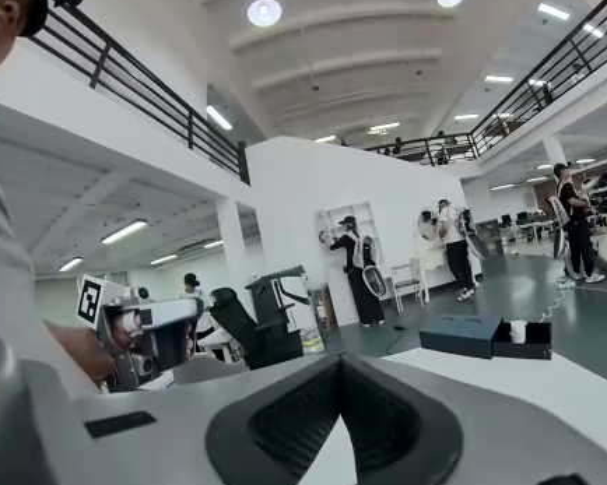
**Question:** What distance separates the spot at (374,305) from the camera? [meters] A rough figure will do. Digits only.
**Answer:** 2.7

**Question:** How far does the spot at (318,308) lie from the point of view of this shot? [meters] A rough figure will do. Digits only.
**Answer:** 3.1

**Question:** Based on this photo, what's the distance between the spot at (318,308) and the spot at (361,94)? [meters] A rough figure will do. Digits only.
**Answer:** 6.7

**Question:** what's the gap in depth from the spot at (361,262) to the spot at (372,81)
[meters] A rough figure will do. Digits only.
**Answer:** 2.7

